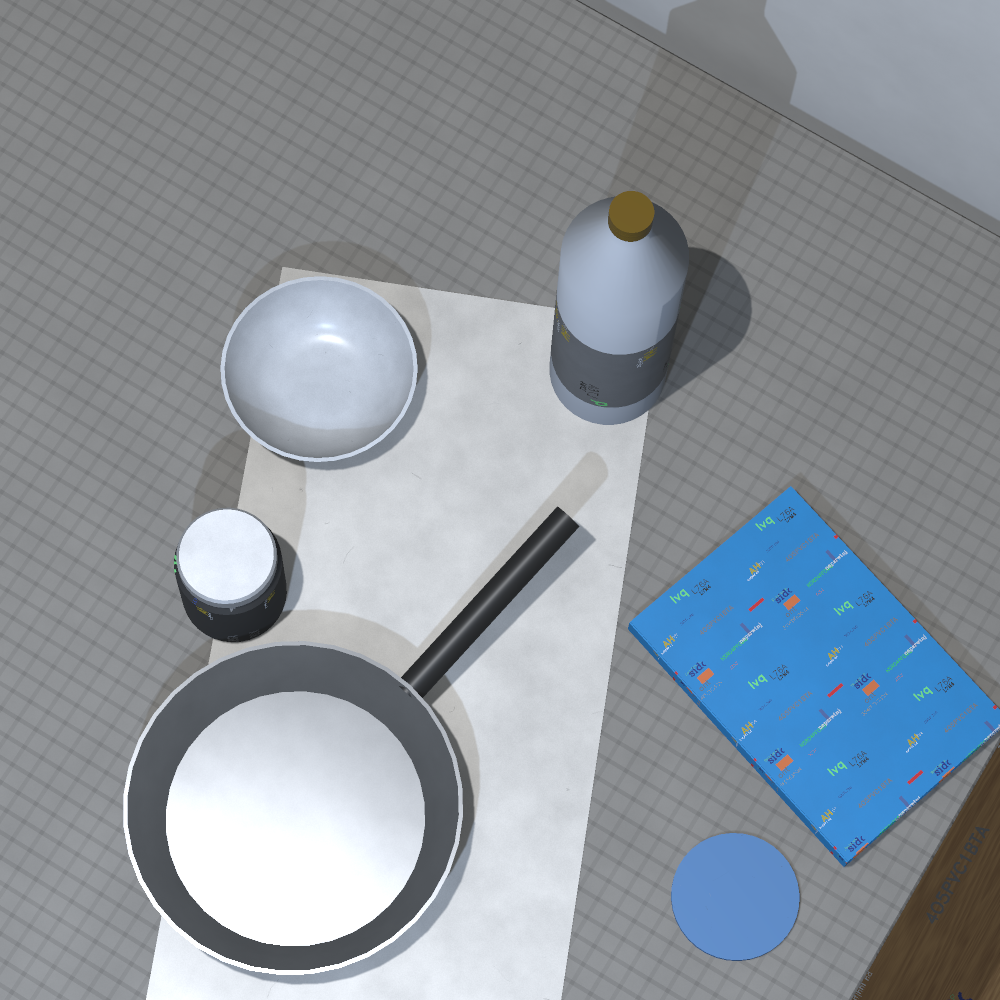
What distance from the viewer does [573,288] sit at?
2225 mm

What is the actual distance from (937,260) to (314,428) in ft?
1.61

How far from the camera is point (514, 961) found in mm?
2323

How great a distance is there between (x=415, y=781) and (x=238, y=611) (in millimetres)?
181

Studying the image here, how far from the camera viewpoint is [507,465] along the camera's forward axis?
243.3cm

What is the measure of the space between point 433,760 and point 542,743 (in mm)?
85

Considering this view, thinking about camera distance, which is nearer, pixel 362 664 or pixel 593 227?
pixel 593 227

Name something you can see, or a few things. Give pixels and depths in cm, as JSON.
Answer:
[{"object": "jar", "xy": [230, 575], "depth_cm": 229.8}, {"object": "bowl", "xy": [319, 369], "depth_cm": 244.8}]

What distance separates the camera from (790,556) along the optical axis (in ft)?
7.86

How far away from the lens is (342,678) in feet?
7.74

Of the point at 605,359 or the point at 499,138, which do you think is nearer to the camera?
the point at 605,359

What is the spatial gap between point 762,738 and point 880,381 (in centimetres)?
29.7

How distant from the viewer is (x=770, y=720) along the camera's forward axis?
2.36 meters

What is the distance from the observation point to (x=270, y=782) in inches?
92.67

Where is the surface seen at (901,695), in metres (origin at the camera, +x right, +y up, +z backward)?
(0.291, -0.141, -2.367)

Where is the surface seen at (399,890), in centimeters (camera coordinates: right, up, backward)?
(-7.2, -27.8, -233.2)

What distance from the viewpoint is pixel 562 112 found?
2519mm

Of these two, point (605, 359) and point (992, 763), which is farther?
point (992, 763)
